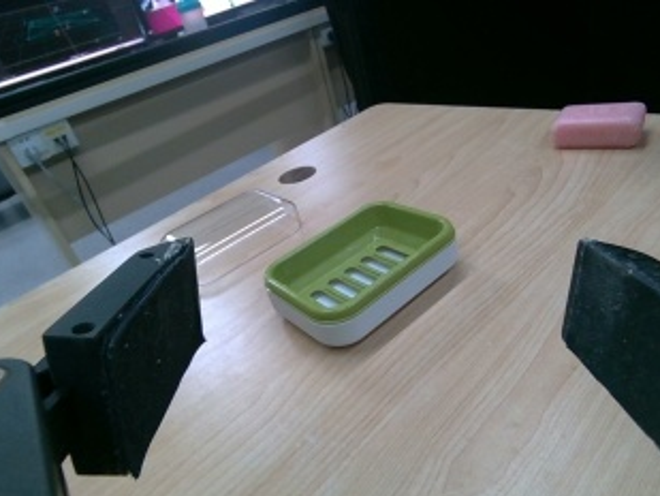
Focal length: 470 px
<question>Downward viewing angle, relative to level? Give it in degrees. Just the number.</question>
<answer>32</answer>
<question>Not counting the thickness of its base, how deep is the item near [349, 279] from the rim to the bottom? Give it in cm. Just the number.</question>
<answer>2.7</answer>
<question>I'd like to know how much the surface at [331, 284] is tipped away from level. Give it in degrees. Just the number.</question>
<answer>0</answer>
